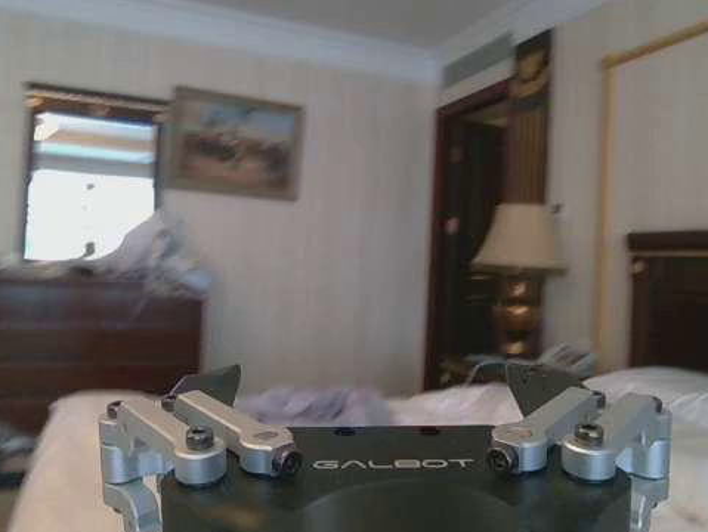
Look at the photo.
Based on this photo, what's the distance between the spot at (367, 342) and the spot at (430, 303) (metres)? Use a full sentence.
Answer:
The Euclidean distance from the spot at (367, 342) to the spot at (430, 303) measures 0.50m.
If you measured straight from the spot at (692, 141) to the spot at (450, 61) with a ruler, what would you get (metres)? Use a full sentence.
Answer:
Going straight from the spot at (692, 141) to the spot at (450, 61) covers 1.96m.
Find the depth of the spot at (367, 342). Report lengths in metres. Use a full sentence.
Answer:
The photo places the spot at (367, 342) at a depth of 3.89m.
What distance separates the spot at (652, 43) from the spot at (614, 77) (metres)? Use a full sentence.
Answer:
A string stretched from the spot at (652, 43) to the spot at (614, 77) would measure 0.22m.
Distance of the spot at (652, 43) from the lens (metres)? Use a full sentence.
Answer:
The spot at (652, 43) appears at a camera distance of 2.39m.
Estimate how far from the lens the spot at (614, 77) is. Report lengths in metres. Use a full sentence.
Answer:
From the viewpoint of this photo, the spot at (614, 77) is 2.57m away.
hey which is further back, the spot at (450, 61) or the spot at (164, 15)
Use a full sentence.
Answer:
Depth comparison of the spot at (450, 61) and the spot at (164, 15): the farther is the spot at (450, 61).
